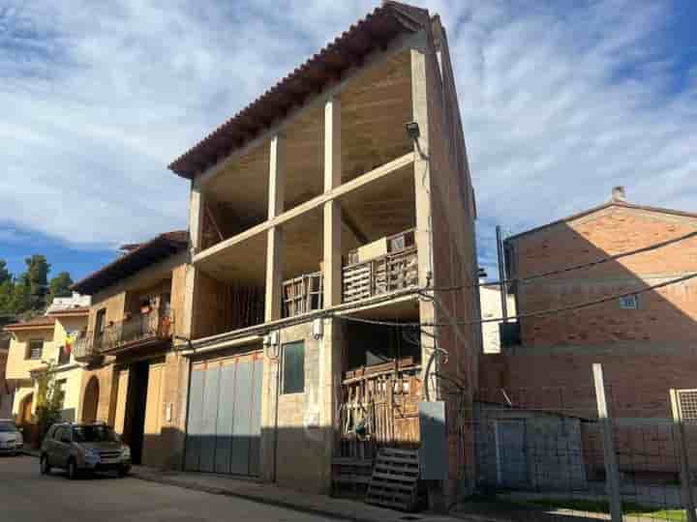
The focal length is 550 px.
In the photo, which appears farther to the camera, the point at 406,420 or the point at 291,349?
the point at 291,349

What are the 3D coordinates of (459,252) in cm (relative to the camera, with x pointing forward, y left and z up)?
(1727, -349, 26)

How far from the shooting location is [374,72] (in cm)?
1384

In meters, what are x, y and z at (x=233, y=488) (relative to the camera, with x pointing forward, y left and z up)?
(13.03, 2.73, -5.42)

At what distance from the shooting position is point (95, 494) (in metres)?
12.1

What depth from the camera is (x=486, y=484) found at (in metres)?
14.8

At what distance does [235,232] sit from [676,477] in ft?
57.1

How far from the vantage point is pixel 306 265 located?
21.2 metres

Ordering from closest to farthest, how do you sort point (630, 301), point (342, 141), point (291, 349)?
point (291, 349) < point (342, 141) < point (630, 301)

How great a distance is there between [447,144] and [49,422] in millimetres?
22792

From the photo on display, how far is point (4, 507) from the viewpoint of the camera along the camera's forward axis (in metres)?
10.2

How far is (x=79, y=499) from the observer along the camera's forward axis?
11.3 meters

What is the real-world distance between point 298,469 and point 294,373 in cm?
225

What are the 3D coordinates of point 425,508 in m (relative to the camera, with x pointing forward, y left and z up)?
(10.32, -1.45, -4.67)

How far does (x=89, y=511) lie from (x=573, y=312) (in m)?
17.3

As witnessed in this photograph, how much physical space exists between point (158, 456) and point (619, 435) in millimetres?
15677

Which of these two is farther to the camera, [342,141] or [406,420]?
[342,141]

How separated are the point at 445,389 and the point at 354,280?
3587mm

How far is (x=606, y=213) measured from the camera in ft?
70.8

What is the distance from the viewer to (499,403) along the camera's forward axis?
59.5ft

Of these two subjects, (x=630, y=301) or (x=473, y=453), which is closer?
(x=473, y=453)

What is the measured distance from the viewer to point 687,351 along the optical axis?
1900cm

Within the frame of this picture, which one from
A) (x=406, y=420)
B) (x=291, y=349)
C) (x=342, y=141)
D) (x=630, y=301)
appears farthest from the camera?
(x=630, y=301)
